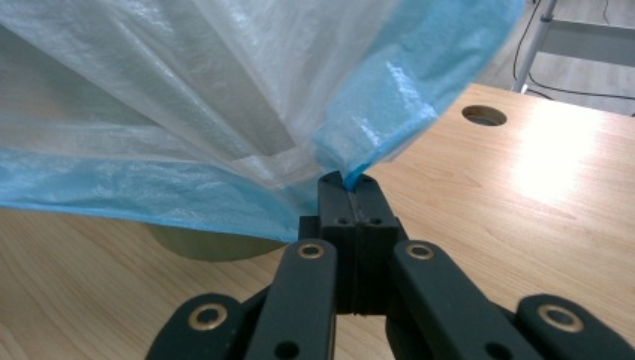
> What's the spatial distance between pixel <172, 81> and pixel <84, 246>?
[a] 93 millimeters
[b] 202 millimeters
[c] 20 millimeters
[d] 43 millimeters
[b]
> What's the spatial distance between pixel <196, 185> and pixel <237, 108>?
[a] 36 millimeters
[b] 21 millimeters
[a]
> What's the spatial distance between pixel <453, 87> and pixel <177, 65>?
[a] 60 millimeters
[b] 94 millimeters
[b]
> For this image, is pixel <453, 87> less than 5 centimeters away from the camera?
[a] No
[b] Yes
[a]
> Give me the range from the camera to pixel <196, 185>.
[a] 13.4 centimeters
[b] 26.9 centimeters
[a]
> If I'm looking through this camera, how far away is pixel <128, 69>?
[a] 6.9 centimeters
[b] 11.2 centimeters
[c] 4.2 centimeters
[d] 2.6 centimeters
[b]
